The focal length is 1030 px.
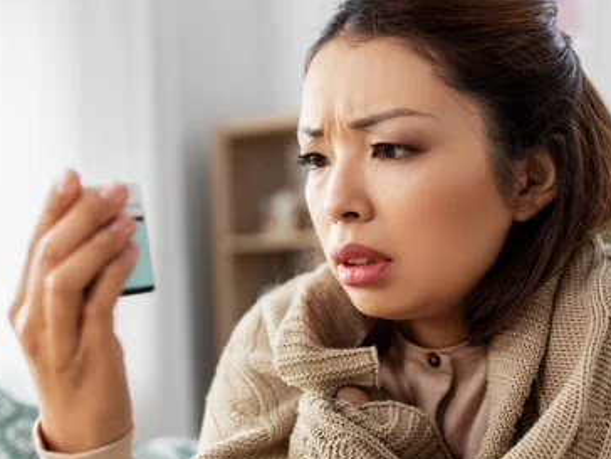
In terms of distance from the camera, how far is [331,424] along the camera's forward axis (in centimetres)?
100

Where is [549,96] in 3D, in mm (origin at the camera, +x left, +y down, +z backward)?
(-255, -139, -1070)

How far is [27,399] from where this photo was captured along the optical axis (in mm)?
2605

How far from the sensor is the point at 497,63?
102 centimetres

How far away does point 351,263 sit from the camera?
100 cm

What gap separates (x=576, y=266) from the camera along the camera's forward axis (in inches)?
43.7

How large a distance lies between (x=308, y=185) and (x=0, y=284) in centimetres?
173

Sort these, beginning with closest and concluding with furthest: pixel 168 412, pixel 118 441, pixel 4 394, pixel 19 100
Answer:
pixel 118 441
pixel 4 394
pixel 19 100
pixel 168 412

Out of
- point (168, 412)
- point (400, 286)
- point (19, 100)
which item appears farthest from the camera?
point (168, 412)

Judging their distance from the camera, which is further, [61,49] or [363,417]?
[61,49]

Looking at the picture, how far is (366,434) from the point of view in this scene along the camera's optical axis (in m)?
1.01

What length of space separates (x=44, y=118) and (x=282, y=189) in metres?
1.20

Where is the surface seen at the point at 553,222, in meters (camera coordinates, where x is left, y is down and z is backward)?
(-0.27, -0.01, -1.10)

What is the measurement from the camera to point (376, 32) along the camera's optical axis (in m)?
1.03

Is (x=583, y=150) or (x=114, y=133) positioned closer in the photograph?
(x=583, y=150)

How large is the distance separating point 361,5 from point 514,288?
33 cm

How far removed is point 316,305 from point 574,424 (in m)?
0.31

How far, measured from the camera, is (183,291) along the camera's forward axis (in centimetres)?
337

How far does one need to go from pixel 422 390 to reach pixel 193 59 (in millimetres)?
2781

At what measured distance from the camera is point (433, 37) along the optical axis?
39.6 inches

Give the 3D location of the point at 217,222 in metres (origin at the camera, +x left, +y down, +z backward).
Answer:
(0.30, -0.02, -3.51)

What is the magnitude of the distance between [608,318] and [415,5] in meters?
0.37

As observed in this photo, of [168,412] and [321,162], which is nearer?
[321,162]
